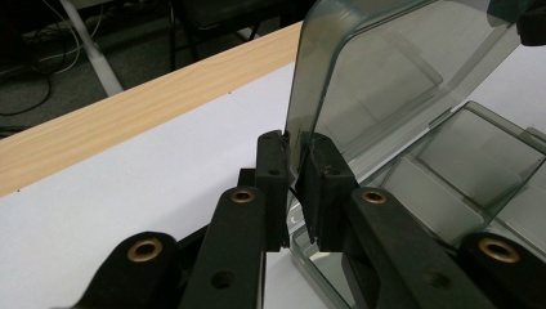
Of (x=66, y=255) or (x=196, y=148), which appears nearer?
(x=66, y=255)

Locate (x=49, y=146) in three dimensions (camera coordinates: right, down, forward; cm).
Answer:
(-22.5, -0.9, 27.9)

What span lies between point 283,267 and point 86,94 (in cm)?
142.8

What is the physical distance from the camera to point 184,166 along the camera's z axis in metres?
0.240

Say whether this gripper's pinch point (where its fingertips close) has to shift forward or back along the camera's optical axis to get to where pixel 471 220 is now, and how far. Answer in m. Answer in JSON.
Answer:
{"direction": "forward", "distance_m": 0.058}

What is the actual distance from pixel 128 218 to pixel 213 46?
57.90 inches

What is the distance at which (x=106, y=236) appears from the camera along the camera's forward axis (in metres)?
0.202

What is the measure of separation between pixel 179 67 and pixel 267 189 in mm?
1461

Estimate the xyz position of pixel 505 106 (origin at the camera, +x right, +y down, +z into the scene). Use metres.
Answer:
(0.241, -0.050, 0.287)

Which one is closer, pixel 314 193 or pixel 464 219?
pixel 314 193

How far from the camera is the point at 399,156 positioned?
0.192 m

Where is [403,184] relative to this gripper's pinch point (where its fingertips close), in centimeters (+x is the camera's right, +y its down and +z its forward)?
(8.5, 2.0, 9.2)

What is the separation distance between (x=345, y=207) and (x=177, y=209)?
6.61 inches

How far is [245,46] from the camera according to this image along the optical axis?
15.44 inches

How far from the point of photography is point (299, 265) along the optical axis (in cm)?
18.4

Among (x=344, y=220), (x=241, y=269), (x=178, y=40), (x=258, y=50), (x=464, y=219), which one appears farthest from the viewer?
(x=178, y=40)

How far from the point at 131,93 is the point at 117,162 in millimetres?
122

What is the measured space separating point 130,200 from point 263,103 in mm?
151

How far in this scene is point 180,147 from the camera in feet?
0.830

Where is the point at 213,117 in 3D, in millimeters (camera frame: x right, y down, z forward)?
(-59, -36, 276)

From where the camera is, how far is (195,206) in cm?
21.7

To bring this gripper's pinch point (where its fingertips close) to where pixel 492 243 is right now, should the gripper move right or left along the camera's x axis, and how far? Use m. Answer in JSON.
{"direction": "right", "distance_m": 0.039}

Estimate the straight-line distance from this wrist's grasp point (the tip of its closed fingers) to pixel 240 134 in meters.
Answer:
0.158

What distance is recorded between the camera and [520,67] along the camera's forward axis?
32.9 centimetres

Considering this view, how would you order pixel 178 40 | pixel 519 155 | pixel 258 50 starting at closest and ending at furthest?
1. pixel 519 155
2. pixel 258 50
3. pixel 178 40

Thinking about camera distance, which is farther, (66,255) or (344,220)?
(66,255)

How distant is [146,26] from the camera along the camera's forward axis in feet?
5.386
